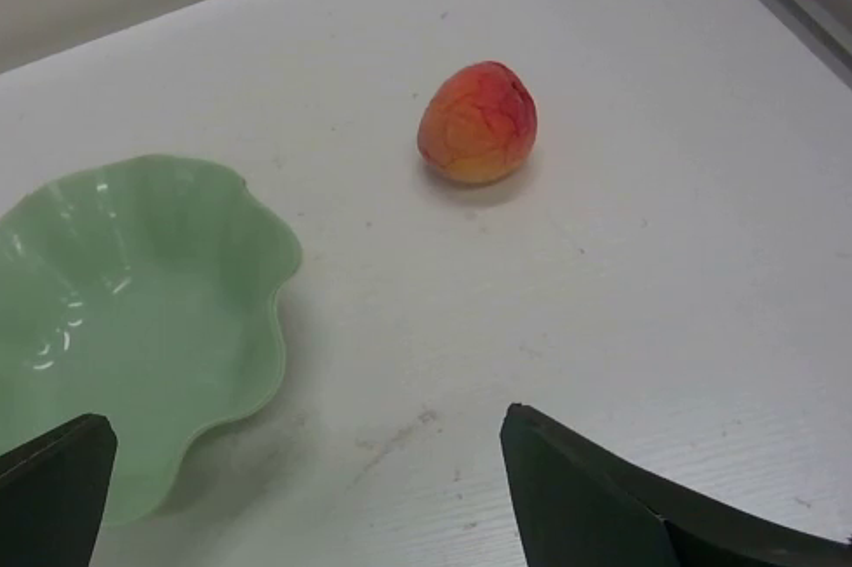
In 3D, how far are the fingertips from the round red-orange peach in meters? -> 0.274 metres
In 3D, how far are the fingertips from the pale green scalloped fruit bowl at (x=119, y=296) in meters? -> 0.300 metres
